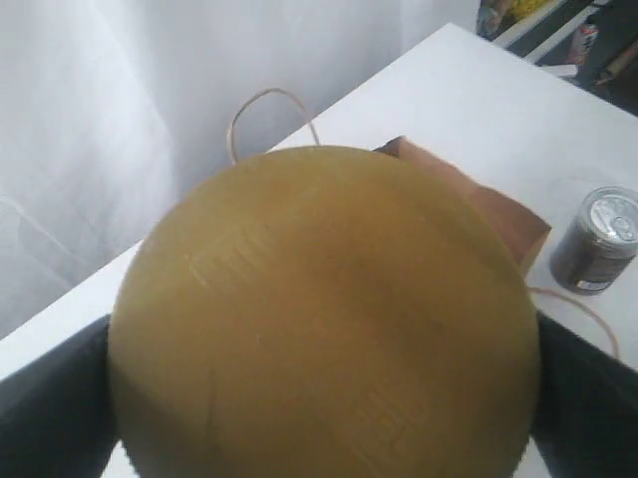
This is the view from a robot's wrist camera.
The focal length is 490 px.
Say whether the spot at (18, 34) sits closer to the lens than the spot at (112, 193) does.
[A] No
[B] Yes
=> [B] Yes
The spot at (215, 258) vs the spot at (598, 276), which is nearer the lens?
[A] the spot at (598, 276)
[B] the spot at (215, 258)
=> [B] the spot at (215, 258)
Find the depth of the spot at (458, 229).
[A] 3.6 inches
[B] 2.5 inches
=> [A] 3.6 inches
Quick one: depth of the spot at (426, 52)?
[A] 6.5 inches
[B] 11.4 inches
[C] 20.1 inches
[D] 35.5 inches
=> [D] 35.5 inches
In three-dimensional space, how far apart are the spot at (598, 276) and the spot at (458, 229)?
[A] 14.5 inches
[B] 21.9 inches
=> [B] 21.9 inches
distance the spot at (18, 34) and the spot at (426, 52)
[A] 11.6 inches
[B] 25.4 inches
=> [B] 25.4 inches
